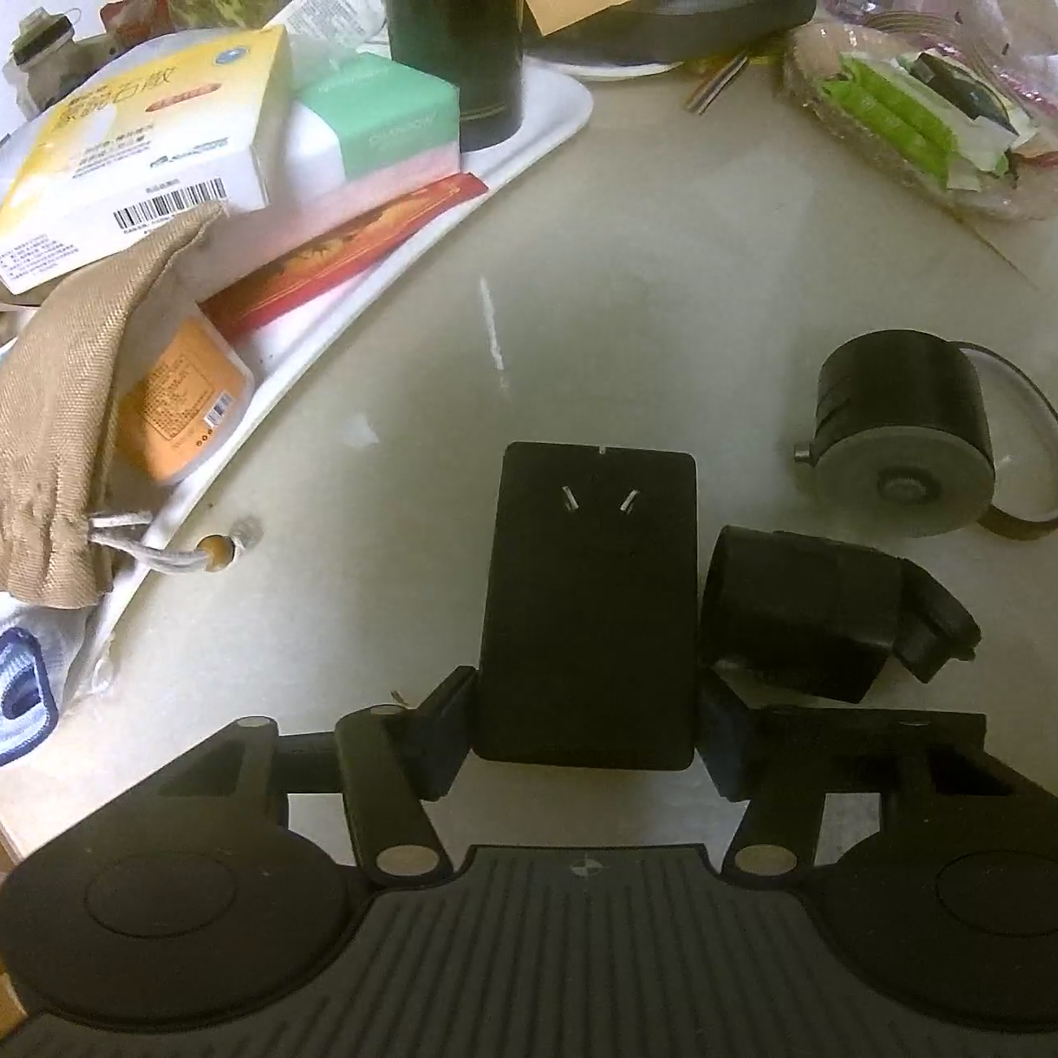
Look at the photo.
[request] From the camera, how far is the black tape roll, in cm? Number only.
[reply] 14.7
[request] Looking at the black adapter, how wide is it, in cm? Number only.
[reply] 5.2
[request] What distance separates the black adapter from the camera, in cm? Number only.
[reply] 14.6
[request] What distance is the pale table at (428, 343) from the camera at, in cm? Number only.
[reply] 21.3
